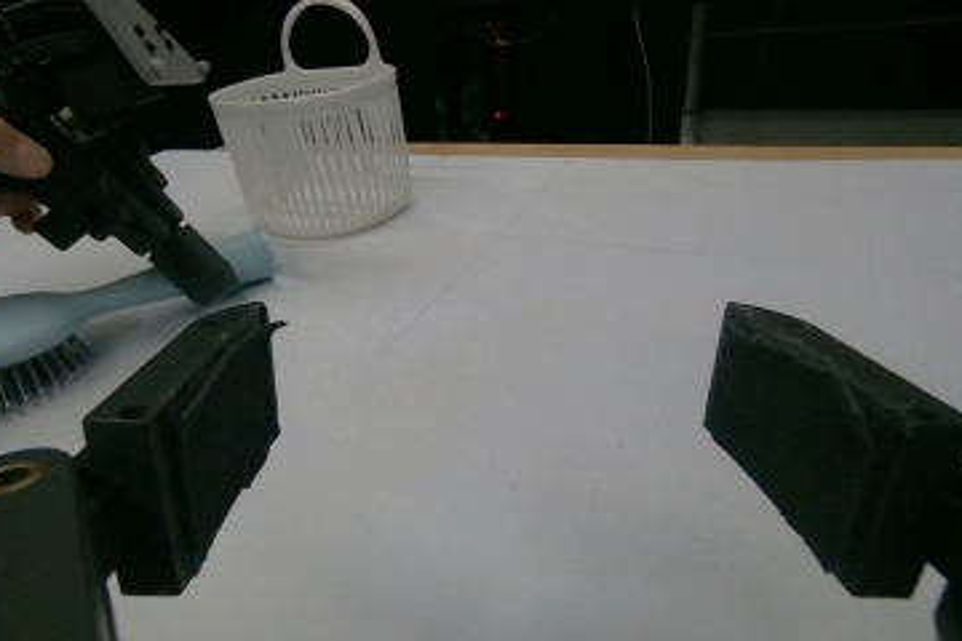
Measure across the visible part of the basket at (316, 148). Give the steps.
Physical span ~ 11.6 cm
Edges: (229, 151), (396, 93)
Apparent span = sqrt((396 - 229)**2 + (151 - 93)**2) = 177 px
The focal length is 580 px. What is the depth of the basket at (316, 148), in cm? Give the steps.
Depth = focal length * physical span / apparent span = 580 * 11.6 / 177 = 38.0 cm
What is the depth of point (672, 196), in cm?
37.9
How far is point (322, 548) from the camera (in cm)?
18.3
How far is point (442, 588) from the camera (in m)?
0.165
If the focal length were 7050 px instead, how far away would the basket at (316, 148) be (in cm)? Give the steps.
Depth = focal length * physical span / apparent span = 7050 * 11.6 / 177 = 462.0 cm
